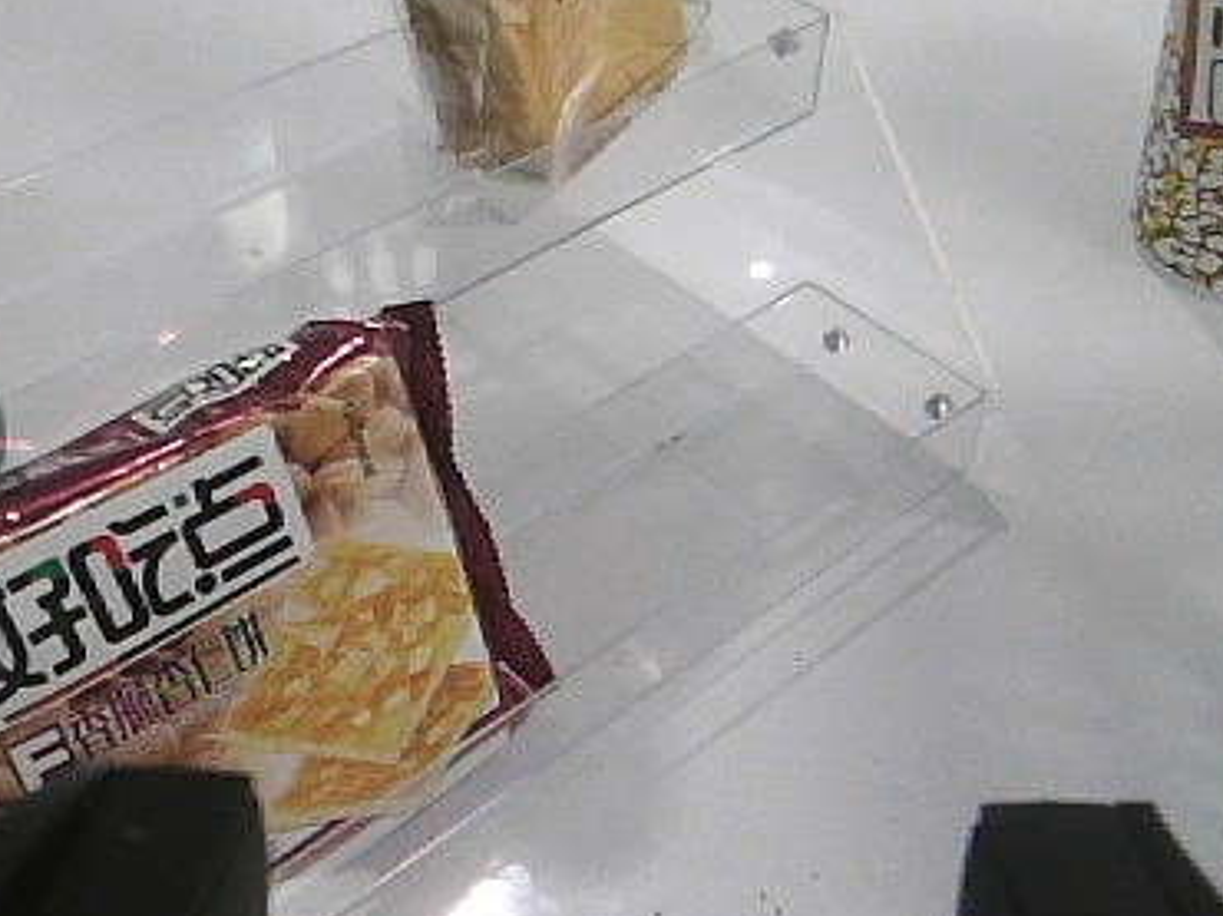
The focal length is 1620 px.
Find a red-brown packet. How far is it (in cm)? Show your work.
Position in the image: (249, 580)
Endpoints: (101, 428), (283, 846)
Apparent size = sqrt((283 - 101)^2 + (846 - 428)^2) = 456 px
Physical size ≈ 10.9 cm
Depth = focal length * physical size / apparent size = 1620 * 10.9 / 456 = 38.7 cm
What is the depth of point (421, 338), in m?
0.374
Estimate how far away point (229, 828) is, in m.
0.105
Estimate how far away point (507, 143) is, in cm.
42.8
